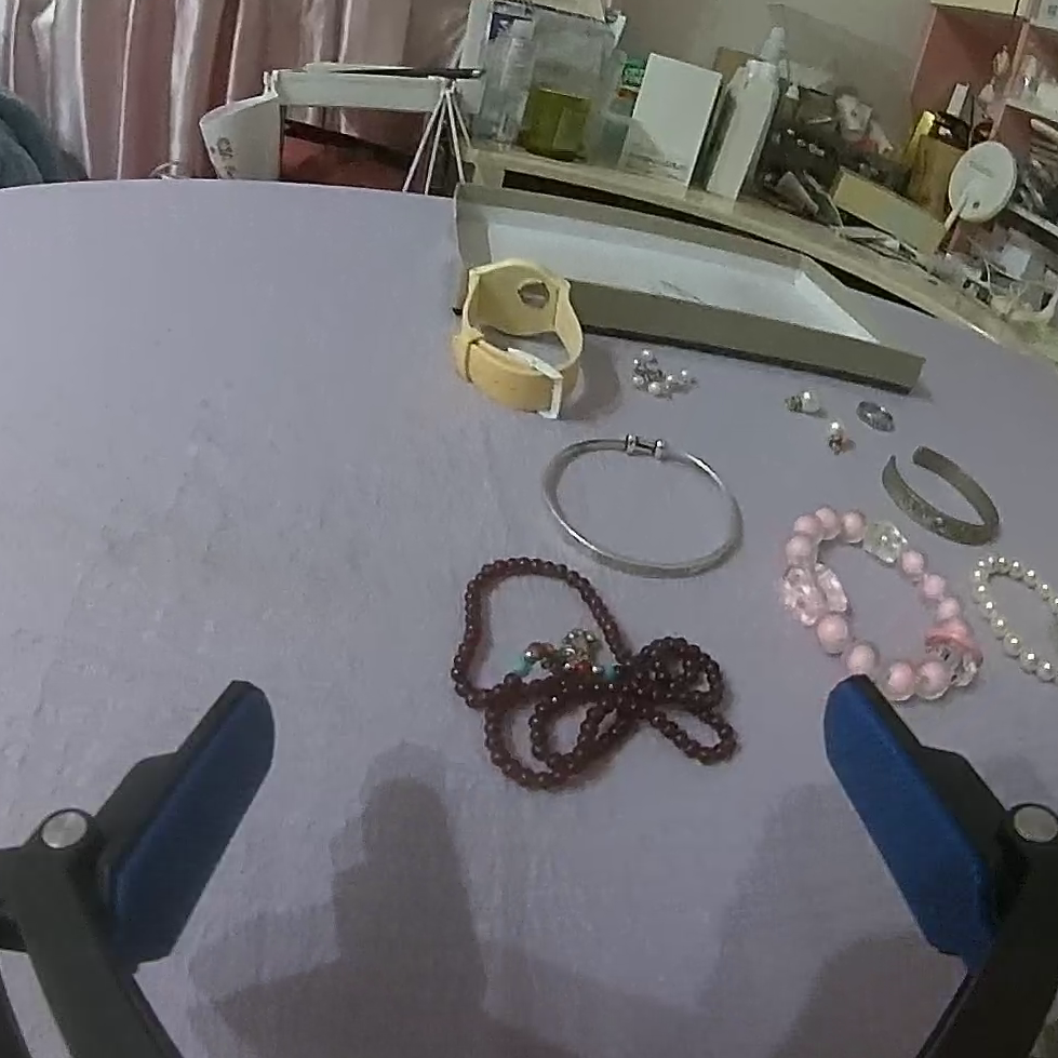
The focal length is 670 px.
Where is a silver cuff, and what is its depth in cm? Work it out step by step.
Pixel: (630, 444)
Endpoints: (550, 462), (734, 551)
Size in the image = √((734 - 550)² + (551 - 462)²) = 204 px
Real size ≈ 7.2 cm
Depth = focal length · real size / size in the image = 670 · 7.2 / 204 = 23.6 cm
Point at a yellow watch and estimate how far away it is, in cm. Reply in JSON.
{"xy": [510, 297], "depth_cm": 29.8}
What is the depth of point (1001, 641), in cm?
21.3
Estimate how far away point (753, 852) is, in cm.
13.5
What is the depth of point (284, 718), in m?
0.138
